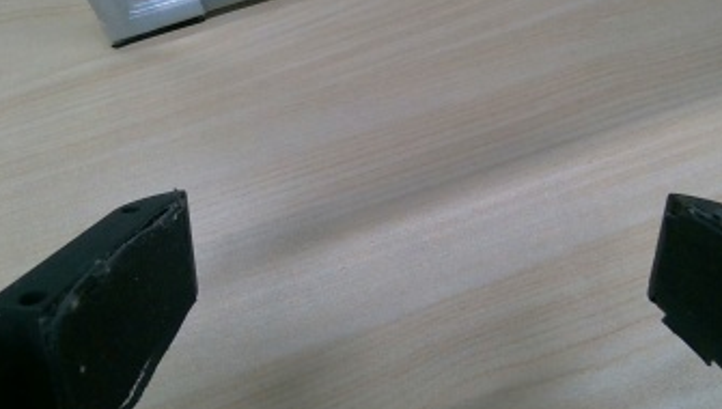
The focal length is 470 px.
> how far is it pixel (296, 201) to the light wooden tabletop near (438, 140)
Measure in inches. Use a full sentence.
Taking depth into account, pixel (296, 201) and the light wooden tabletop near (438, 140) are 1.9 inches apart.
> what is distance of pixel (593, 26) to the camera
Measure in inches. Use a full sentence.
The scene depth at pixel (593, 26) is 6.5 inches.
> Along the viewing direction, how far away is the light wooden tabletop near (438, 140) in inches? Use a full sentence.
The z-distance from the camera to the light wooden tabletop near (438, 140) is 5.8 inches.
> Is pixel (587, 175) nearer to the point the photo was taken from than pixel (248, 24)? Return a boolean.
true
